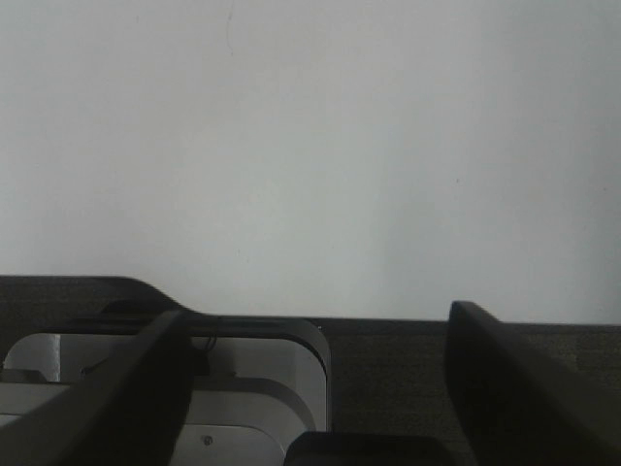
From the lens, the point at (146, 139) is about 31 centimeters away.
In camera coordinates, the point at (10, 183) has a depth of 32 centimeters.
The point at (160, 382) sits 10 centimeters from the camera.
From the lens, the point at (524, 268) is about 28 centimeters away.
